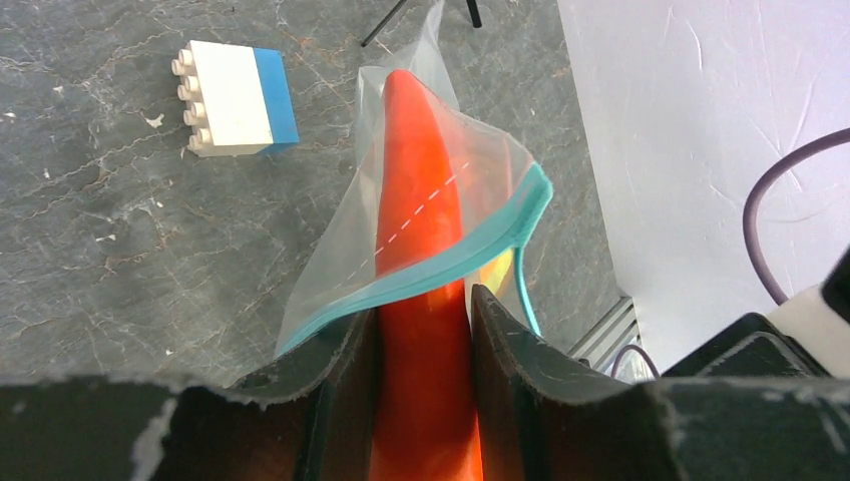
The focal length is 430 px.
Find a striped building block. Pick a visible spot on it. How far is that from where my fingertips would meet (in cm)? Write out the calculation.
Where the fingertips would meet: pixel (426, 296), depth ≈ 14.9 cm
Striped building block: pixel (235, 89), depth ≈ 27.2 cm
Forward = object depth − fingertip depth = 27.2 − 14.9 = 12.3 cm
Right of the fingertips ≈ -12.2 cm
Down from the fingertips ≈ -11.4 cm
Straight-line distance = √(forward² + right² + down²) = √(12.3² + (-12.2)² + (-11.4)²) = 20.7 cm
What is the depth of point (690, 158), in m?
0.633
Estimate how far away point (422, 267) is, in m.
0.122
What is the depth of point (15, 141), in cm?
22.1
